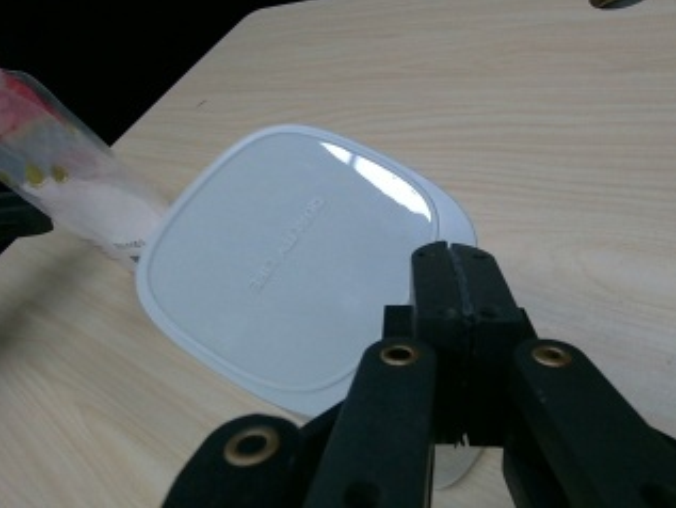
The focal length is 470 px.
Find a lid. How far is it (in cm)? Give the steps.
Position in the image: (271, 272)
Edge pixels: (205, 362), (382, 156)
Span in pixels = √((382 − 205)² + (362 − 156)²) = 272 px
Actual span ≈ 8.7 cm
Distance from the camera = focal length × actual span / span in pixels = 470 × 8.7 / 272 = 15.0 cm
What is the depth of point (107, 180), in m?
0.26
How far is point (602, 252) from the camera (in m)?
0.24
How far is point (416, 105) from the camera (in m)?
0.38
